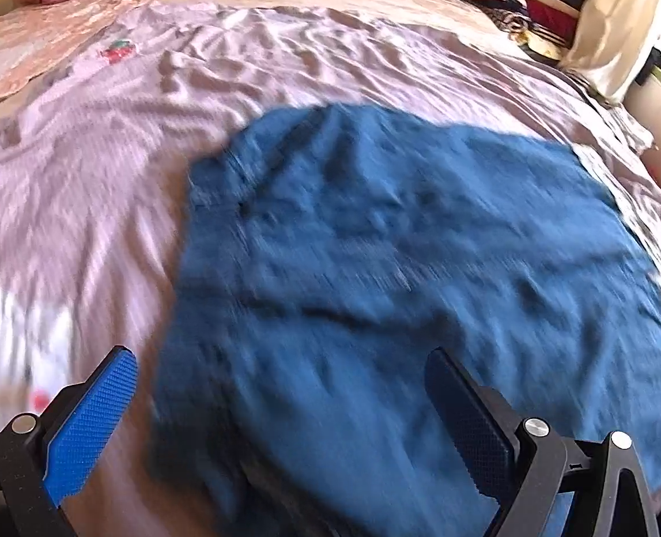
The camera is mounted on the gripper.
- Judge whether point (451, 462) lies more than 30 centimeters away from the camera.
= No.
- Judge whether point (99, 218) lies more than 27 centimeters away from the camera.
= No.
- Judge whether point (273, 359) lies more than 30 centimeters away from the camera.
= No.
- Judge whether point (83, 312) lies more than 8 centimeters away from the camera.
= Yes.
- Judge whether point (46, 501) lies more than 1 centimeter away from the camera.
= Yes.
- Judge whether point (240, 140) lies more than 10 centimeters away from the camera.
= Yes.
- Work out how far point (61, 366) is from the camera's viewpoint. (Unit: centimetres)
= 14.3
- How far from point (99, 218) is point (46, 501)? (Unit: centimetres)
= 20.2
